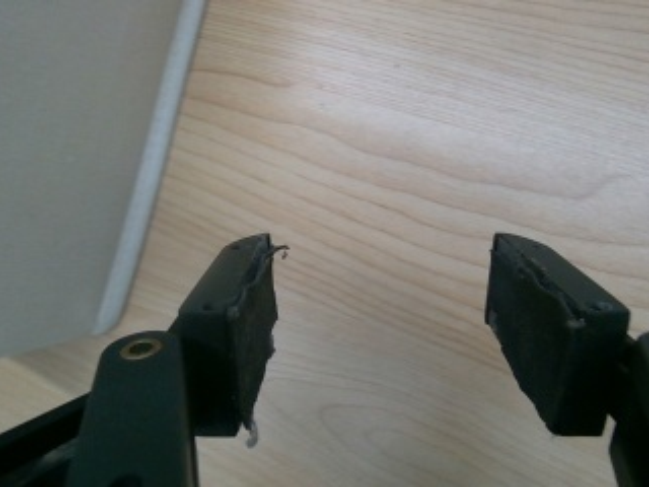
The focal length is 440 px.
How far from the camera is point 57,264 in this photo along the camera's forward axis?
0.178 metres

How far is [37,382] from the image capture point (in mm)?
232

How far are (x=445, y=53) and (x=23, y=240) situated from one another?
0.172m

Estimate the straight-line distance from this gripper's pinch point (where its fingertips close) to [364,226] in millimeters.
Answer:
72

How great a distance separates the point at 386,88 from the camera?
0.178m

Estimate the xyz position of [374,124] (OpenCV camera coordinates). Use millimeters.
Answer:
(21, -49, 180)

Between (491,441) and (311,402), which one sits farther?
(311,402)

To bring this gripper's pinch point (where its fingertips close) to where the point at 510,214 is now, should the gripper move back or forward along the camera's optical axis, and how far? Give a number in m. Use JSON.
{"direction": "forward", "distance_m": 0.054}

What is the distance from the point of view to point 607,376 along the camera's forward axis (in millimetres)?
69

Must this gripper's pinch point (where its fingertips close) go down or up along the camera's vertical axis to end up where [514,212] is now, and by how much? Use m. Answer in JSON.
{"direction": "up", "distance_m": 0.018}

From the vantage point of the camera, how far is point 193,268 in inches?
8.10

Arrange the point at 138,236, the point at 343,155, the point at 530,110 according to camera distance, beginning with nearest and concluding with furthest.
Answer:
the point at 530,110 < the point at 343,155 < the point at 138,236

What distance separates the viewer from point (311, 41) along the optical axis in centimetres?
18.8

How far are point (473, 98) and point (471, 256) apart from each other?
0.062m

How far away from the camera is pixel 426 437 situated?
0.176 meters

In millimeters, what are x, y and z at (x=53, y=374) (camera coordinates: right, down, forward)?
(-136, 66, 228)

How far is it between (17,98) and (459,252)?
160 millimetres

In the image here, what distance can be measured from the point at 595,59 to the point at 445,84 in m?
0.054

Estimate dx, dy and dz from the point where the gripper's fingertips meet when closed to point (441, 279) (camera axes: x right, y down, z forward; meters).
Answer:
(0.032, 0.008, 0.062)

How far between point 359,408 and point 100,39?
0.173 meters

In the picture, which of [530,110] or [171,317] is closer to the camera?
[530,110]

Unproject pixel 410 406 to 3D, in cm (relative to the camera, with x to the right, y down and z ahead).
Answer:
(3.5, 6.7, 17.8)

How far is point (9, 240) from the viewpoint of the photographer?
156mm

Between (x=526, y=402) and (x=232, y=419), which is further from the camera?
(x=526, y=402)

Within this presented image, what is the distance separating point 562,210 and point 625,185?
23 mm

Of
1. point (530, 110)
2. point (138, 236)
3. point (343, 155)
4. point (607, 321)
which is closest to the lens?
point (607, 321)

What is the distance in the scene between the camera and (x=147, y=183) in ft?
0.674
